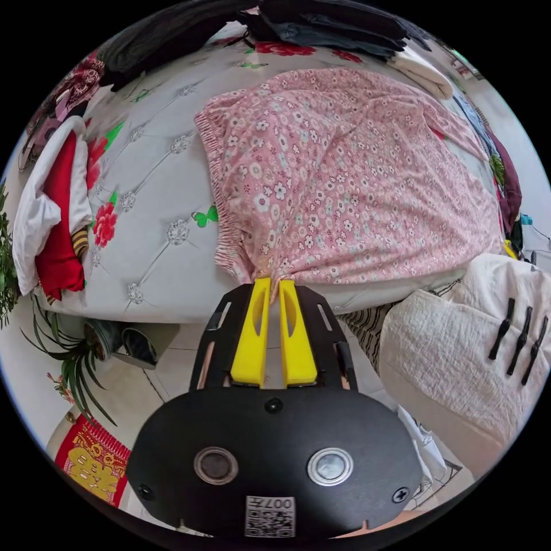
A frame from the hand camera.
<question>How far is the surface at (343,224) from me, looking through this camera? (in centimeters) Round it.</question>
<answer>Seen from the camera, the surface at (343,224) lies at a depth of 21 centimetres.</answer>
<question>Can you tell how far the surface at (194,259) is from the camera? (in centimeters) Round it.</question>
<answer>The surface at (194,259) lies at roughly 21 centimetres from the camera.</answer>
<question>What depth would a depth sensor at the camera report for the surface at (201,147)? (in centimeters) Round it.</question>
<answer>The distance from the camera to the surface at (201,147) comes out to 19 centimetres.</answer>
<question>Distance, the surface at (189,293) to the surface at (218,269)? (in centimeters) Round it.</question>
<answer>The estimated distance from the surface at (218,269) to the surface at (189,293) is 6 centimetres.</answer>
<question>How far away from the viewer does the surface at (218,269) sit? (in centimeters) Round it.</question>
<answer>The picture puts the surface at (218,269) at a depth of 22 centimetres.</answer>
